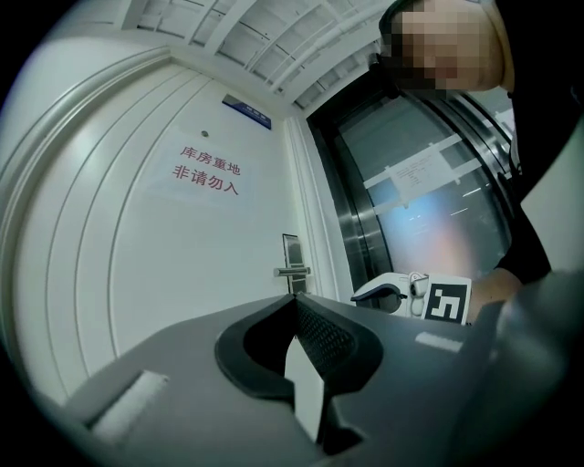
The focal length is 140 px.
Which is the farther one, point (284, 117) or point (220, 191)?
point (284, 117)

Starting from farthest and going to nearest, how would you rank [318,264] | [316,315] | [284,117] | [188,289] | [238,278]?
[284,117] > [318,264] > [238,278] > [188,289] > [316,315]

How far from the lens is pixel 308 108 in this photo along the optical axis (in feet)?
3.911

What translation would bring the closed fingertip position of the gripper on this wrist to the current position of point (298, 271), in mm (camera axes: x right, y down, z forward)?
(5, 60, 266)

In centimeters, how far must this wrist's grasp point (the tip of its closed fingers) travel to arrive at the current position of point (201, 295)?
25.4

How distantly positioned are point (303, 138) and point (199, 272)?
91.0 cm

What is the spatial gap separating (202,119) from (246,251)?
1.656 ft

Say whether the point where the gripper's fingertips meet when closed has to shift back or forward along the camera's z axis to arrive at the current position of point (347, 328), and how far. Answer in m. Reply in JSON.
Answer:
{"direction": "back", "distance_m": 0.050}

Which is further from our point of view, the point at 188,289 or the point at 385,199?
the point at 385,199

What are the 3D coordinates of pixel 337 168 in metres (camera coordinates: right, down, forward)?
(0.286, -0.422, 0.849)

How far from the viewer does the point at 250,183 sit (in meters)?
0.437

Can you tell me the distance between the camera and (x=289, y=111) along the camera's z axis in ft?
3.159

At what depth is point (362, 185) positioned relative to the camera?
81.1cm

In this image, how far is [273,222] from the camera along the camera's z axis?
45.4cm

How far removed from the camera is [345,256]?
2.185 feet

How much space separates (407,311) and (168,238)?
462mm

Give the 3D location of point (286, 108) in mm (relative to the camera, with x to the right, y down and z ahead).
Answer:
(-71, -1061, 944)

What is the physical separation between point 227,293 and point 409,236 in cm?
82.0

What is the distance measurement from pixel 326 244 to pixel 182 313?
49.8cm

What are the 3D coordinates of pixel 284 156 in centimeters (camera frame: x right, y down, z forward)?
(-5.2, -38.4, 65.0)

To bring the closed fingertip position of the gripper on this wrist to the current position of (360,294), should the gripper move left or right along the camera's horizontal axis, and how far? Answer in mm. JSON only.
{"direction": "right", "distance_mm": 119}

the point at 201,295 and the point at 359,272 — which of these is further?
the point at 359,272

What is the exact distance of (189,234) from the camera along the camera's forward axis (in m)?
0.262

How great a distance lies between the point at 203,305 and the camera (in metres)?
0.236

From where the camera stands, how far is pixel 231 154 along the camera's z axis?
414 mm

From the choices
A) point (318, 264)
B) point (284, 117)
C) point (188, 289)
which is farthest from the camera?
point (284, 117)

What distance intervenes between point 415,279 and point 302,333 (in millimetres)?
202
